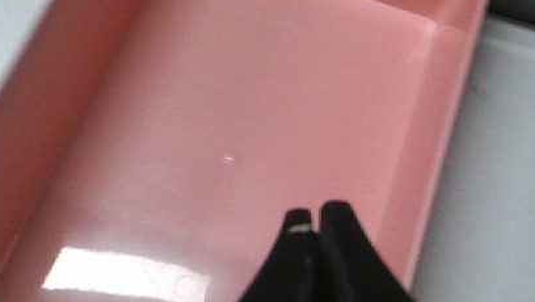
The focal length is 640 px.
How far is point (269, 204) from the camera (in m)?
0.425
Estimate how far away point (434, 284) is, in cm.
42.3
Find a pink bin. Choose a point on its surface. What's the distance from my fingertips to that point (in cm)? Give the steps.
Where the fingertips would meet: pixel (330, 256), depth ~ 11.7 cm
Pink bin: pixel (249, 49), depth ~ 46.5 cm
Forward = object depth - fingertip depth = 46.5 - 11.7 = 34.8 cm
Right of the fingertips ~ -5.0 cm
Down from the fingertips ~ -5.4 cm
Distance = sqrt(forward**2 + right**2 + down**2) = sqrt(34.8**2 + (-5.0)**2 + (-5.4)**2) = 35.6 cm
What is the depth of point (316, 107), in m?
0.454
